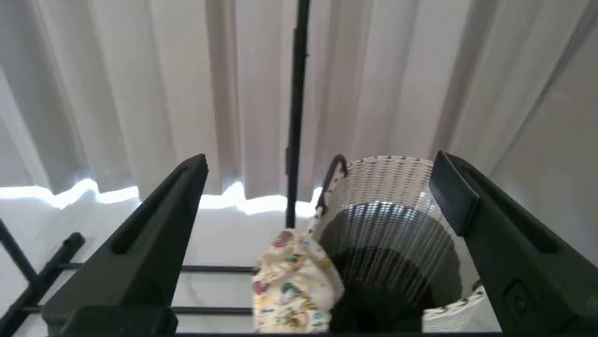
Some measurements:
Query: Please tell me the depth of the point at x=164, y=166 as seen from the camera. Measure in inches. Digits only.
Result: 45.6
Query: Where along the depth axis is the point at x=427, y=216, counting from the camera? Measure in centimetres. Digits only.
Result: 79.8
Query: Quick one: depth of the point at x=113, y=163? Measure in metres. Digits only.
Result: 1.171
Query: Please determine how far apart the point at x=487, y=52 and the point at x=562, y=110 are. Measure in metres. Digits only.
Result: 0.342
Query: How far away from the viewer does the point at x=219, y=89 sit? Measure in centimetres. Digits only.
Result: 102.2
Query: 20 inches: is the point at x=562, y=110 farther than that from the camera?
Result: yes
